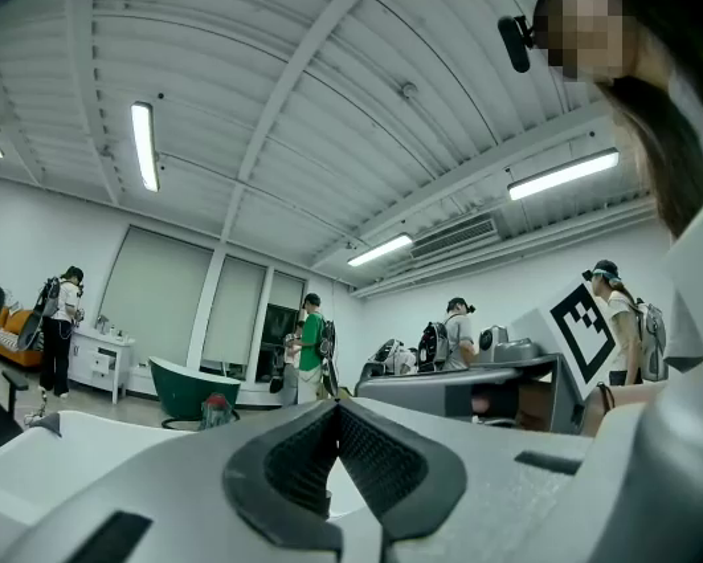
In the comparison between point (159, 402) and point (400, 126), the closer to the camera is point (400, 126).
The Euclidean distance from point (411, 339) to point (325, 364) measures 2.03m.
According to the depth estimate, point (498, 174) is 1.80m from the camera.
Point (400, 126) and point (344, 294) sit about 3.56m from each other.
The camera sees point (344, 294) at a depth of 4.63m.
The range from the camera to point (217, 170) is 1.95m.
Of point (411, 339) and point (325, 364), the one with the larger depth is point (411, 339).
